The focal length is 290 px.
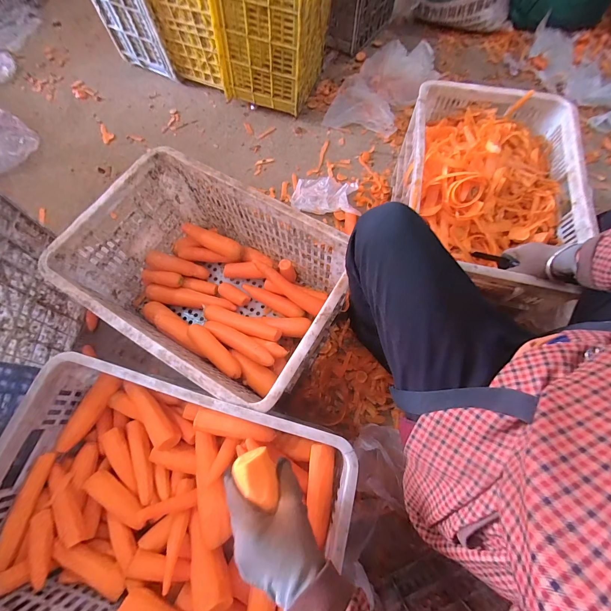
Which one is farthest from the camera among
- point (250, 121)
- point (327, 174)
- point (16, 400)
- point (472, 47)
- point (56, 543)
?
point (472, 47)

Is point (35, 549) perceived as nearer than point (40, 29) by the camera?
Yes

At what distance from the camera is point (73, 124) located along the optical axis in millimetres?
1042

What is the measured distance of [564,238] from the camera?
60.6 centimetres

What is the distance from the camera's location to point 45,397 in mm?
474

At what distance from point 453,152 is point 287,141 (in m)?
0.59

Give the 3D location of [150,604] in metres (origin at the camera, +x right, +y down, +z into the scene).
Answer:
(-0.220, 0.423, 0.409)

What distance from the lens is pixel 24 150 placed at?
0.96 m

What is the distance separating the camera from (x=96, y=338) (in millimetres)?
783

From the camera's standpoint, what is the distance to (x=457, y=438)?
0.33 m

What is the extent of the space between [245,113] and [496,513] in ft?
4.14

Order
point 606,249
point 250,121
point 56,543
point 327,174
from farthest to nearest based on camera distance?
point 250,121, point 327,174, point 56,543, point 606,249

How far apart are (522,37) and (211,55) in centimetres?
122.7

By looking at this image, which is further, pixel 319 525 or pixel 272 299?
pixel 272 299

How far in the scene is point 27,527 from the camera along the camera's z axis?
445mm

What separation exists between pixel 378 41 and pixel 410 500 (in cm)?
153.8

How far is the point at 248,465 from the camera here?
0.32m

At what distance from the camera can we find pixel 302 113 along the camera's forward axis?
1033mm

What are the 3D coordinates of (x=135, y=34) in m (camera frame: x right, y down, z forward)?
(-0.604, -0.962, 1.028)

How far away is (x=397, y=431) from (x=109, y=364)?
595 millimetres

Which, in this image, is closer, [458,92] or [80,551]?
[80,551]

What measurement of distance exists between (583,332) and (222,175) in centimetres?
63.4

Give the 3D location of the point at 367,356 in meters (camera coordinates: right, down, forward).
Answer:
(0.156, 0.130, 0.731)
